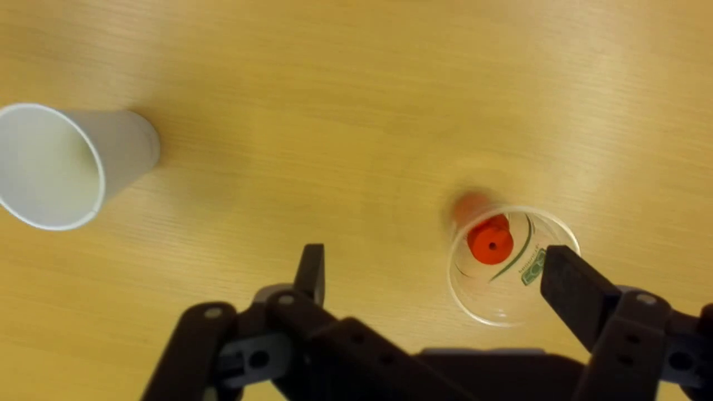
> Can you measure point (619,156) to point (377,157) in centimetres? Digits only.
22.0
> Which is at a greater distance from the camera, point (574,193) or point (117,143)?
point (574,193)
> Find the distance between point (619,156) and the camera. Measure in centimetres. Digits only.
37.1
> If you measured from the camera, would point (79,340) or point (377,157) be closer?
point (377,157)
